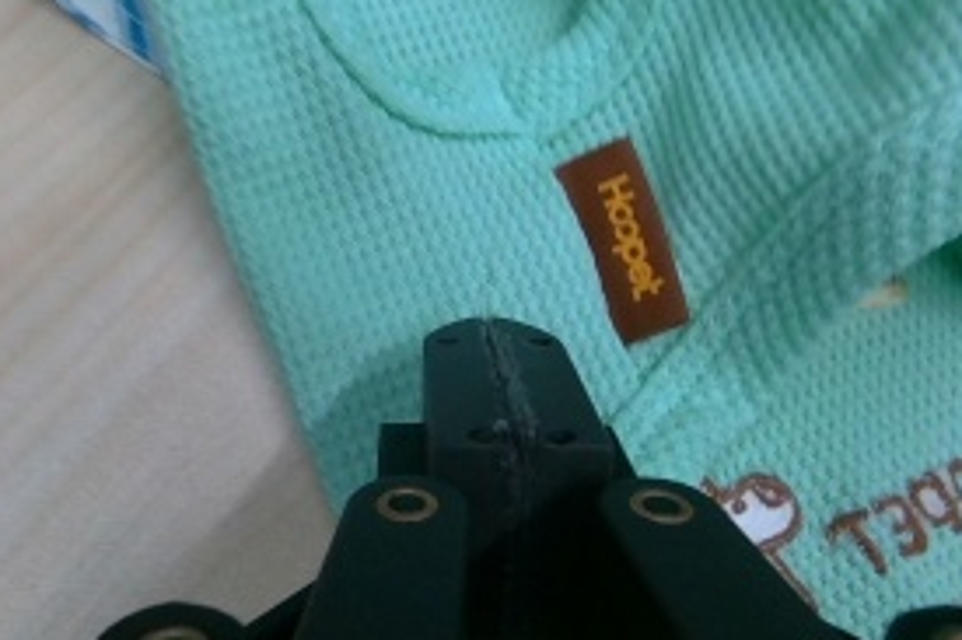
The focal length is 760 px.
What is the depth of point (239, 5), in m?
0.128
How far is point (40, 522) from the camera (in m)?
0.107
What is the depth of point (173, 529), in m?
0.108
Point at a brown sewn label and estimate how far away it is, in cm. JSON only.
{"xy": [603, 180], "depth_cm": 12.9}
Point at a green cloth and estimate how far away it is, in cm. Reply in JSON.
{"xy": [411, 57], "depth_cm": 13.4}
